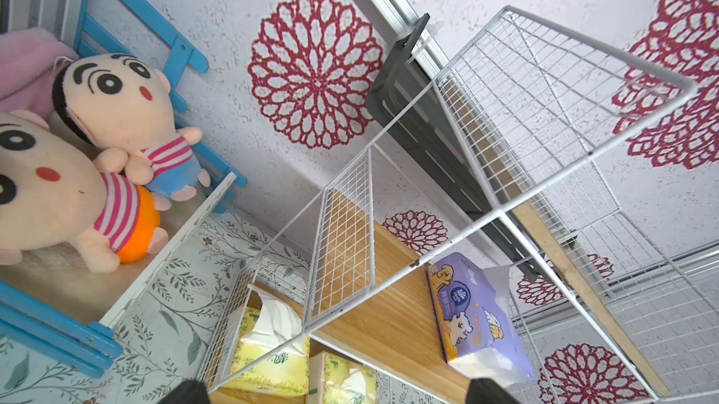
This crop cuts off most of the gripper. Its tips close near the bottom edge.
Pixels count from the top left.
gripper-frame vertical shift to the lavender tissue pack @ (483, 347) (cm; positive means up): -15.5
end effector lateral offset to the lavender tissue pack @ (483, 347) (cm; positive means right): +14.9
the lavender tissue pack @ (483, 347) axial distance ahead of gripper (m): 0.160
